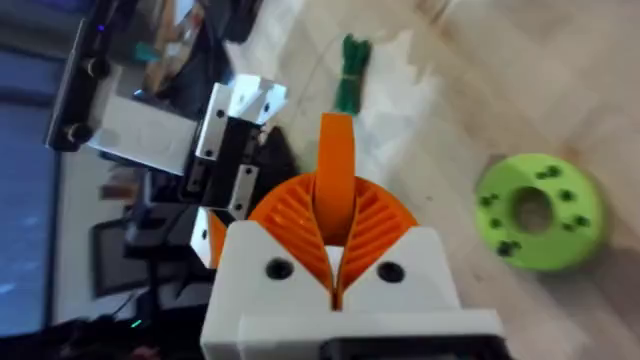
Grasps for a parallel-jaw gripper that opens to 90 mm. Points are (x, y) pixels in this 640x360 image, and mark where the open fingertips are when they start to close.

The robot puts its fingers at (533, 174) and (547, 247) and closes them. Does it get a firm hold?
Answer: No

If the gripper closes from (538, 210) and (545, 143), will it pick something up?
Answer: Yes

